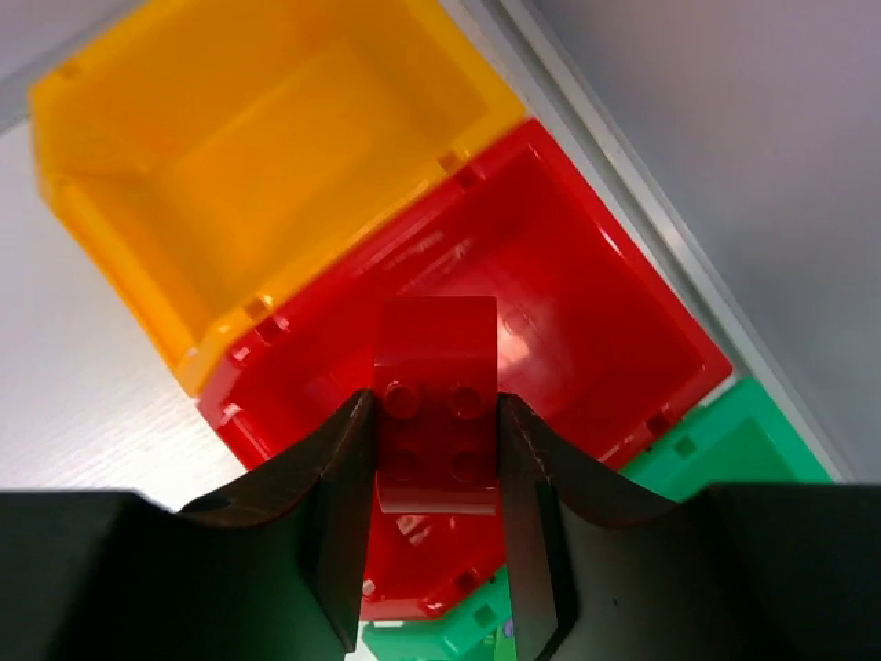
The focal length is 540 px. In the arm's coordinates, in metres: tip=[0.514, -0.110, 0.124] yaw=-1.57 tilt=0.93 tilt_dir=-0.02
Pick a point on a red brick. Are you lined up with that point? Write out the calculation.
Red brick: pixel (437, 373)
Going straight down, the gripper lands at: (435, 404)
Offset right in the picture: about 0.000 m
Offset up in the picture: about 0.009 m
Picture right, in the arm's axes = (cos(yaw), sin(yaw)) = (cos(-1.57), sin(-1.57)) = (0.001, -1.000)
Picture up, in the arm's axes = (-sin(yaw), cos(yaw)) = (1.000, 0.001)
Move = offset right * picture right + offset up * picture up = 0.000 * (0.001, -1.000) + 0.009 * (1.000, 0.001) = (0.009, 0.000) m
New position = tip + move = (0.514, -0.110) + (0.009, 0.000) = (0.523, -0.110) m
Distance to move = sqrt(0.009^2 + 0.000^2) = 0.009 m
Lined up (within 0.02 m)? 0.009 < 0.02, so yes
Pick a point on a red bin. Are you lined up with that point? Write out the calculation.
Red bin: pixel (595, 321)
Going straight down, the gripper lands at: (435, 404)
Offset right in the picture: about 0.075 m
Offset up in the picture: about 0.031 m
Picture right, in the arm's axes = (cos(yaw), sin(yaw)) = (cos(-1.57), sin(-1.57)) = (0.001, -1.000)
Picture up, in the arm's axes = (-sin(yaw), cos(yaw)) = (1.000, 0.001)
Move = offset right * picture right + offset up * picture up = 0.075 * (0.001, -1.000) + 0.031 * (1.000, 0.001) = (0.031, -0.075) m
New position = tip + move = (0.514, -0.110) + (0.031, -0.075) = (0.545, -0.185) m
Distance to move = sqrt(0.031^2 + (-0.075)^2) = 0.081 m
Lined up (within 0.02 m)? 0.081 >= 0.02, so no
